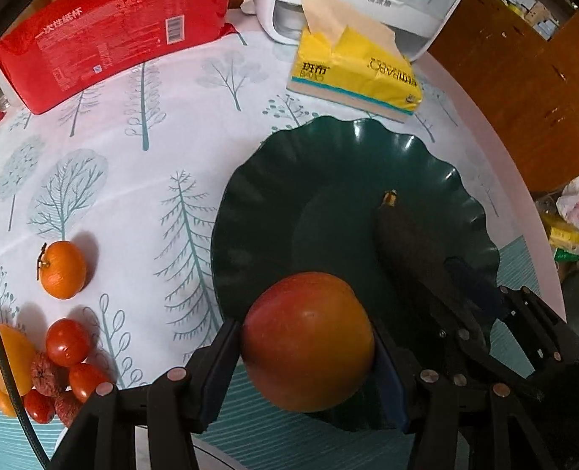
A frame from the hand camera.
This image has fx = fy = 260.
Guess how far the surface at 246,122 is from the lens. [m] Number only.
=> 0.215
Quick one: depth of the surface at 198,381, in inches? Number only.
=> 2.7
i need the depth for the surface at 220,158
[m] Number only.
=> 0.197
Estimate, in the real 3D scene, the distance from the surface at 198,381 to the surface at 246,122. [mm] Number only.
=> 207
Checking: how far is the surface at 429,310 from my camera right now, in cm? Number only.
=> 12.3
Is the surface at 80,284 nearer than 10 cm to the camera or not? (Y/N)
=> N
